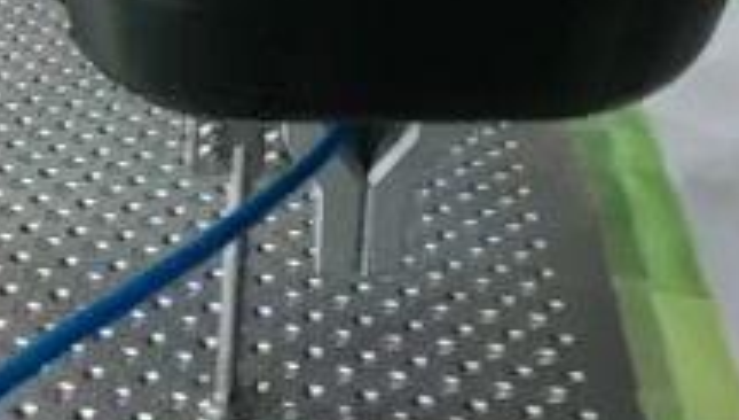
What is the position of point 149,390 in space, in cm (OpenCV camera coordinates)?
(-7.8, 6.4, 36.8)

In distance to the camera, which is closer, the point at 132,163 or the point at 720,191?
the point at 132,163

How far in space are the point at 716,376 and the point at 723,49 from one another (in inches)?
12.05

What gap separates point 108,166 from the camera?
1.556 ft

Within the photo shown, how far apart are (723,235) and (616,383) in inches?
5.09

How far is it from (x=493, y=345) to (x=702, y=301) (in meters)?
0.102

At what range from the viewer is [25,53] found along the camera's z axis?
1.780 ft

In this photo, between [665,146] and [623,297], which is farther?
[665,146]

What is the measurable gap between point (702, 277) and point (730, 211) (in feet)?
0.202

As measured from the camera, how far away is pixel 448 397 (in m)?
0.388

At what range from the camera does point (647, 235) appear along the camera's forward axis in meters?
0.488

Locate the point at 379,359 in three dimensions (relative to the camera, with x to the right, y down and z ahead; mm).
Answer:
(4, 57, 398)

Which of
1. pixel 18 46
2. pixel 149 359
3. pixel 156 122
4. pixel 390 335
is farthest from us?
pixel 18 46

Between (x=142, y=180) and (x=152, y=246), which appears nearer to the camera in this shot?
(x=152, y=246)

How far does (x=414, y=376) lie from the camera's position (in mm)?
394

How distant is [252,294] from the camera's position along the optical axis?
41.8 centimetres

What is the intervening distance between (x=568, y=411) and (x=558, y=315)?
0.053m

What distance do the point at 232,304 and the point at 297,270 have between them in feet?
0.326

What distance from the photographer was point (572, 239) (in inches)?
18.82

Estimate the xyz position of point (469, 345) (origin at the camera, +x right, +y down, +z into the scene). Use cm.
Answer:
(3.8, 5.3, 41.1)

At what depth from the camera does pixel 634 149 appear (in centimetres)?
54.9

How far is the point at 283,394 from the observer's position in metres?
0.377

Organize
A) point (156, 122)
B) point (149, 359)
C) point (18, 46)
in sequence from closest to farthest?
point (149, 359) → point (156, 122) → point (18, 46)
